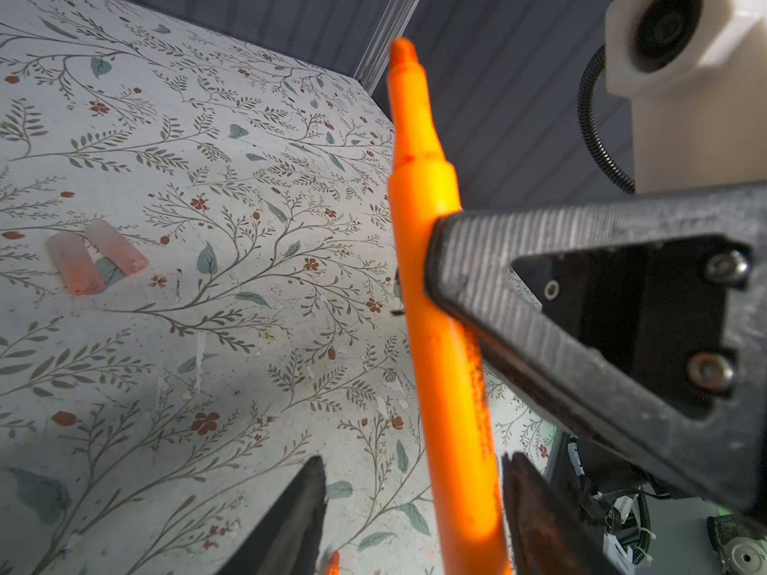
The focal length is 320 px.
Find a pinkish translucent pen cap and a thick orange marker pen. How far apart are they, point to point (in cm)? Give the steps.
Pinkish translucent pen cap: at (110, 242), depth ≈ 21.8 cm
Thick orange marker pen: at (423, 180), depth ≈ 6.4 cm
Difference across the image ≈ 20.8 cm
Depth difference = 21.8 - 6.4 = 15.4 cm
Straight-line distance = √(difference across the image² + depth difference²) = √(20.8² + 15.4²) = 25.9 cm
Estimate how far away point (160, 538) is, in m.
0.16
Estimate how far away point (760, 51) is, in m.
0.09
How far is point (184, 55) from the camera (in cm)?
39.4
